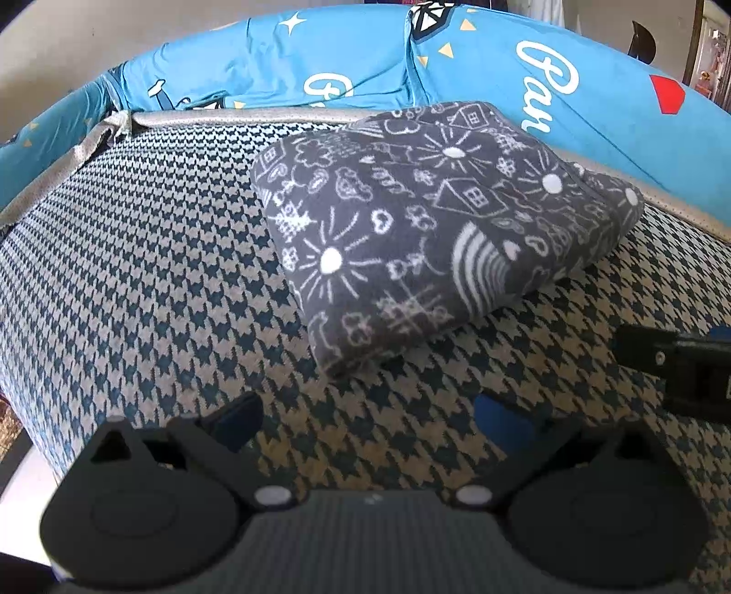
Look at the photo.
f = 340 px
farther item, the spot at column 124, row 209 vs the houndstooth-patterned seat cushion @ column 136, row 273 ... the spot at column 124, row 209
real distance the spot at column 135, row 220 to the blue printed cushion @ column 594, row 114 ... 56.4 centimeters
line length the houndstooth-patterned seat cushion @ column 136, row 273 to the spot at column 643, row 172 ... 58.7 centimeters
the spot at column 135, row 220 to the spot at column 521, row 246 depth separation ... 14.1 centimeters
